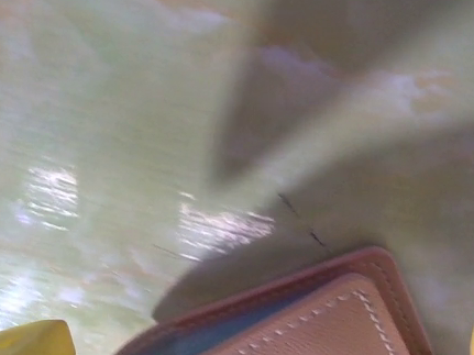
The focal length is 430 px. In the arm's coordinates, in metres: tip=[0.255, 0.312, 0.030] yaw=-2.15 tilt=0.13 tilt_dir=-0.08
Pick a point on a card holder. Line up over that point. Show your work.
Card holder: at (318, 350)
Spot straight below the gripper: (271, 335)
Error right in the image ≈ 0.010 m
Error up in the image ≈ -0.004 m
Image right, in the arm's axes = (cos(yaw), sin(yaw)) = (cos(-2.15), sin(-2.15)) = (-0.547, -0.837)
Image up, in the arm's axes = (-sin(yaw), cos(yaw)) = (0.837, -0.547)
Move = error right × image right + error up × image up = 0.010 × (-0.547, -0.837) + (-0.004) × (0.837, -0.547) = (-0.009, -0.006) m
Goal = tip + move = (0.255, 0.312) + (-0.009, -0.006) = (0.246, 0.306) m
Length of the move = √((-0.009)² + (-0.006)²) = 0.011 m
Lined up to begin with (within 0.02 m)? 0.011 < 0.02, so yes
